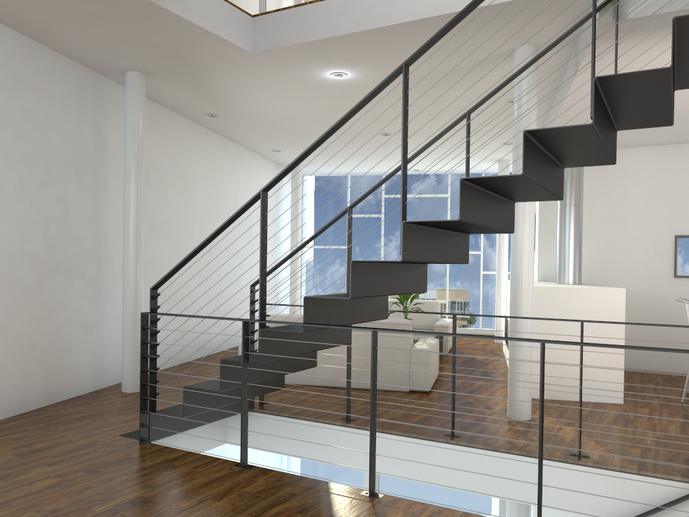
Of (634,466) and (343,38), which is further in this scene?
(343,38)

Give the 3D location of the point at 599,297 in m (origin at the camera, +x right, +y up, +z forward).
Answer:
(1.88, -0.17, 4.39)

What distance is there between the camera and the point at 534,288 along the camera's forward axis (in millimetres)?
4487

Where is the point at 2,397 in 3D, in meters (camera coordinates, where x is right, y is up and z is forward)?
(-2.10, -0.76, 3.66)

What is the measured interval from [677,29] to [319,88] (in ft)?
10.1

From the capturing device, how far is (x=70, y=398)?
4261 millimetres

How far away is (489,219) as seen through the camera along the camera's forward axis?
2761 millimetres

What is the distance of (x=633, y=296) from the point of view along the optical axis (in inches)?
233

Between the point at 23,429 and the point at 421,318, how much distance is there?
15.5ft

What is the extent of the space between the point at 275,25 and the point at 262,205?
1.69 meters

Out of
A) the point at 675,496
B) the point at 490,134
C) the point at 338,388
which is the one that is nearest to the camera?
the point at 675,496

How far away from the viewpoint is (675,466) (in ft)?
9.51

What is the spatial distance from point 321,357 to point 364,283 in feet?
7.13

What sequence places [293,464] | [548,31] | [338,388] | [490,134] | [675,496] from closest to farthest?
[675,496], [548,31], [338,388], [490,134], [293,464]

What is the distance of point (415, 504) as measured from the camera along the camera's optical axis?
244 centimetres

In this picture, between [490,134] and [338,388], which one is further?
[490,134]

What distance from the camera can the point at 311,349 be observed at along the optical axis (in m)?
3.28

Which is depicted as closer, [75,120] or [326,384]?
[75,120]

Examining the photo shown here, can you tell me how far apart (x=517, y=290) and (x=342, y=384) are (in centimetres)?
165

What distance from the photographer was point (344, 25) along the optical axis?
368 centimetres

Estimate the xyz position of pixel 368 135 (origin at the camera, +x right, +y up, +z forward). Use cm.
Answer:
(26, 151, 650)

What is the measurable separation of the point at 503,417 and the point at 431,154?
4.36 meters

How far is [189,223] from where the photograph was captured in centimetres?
594
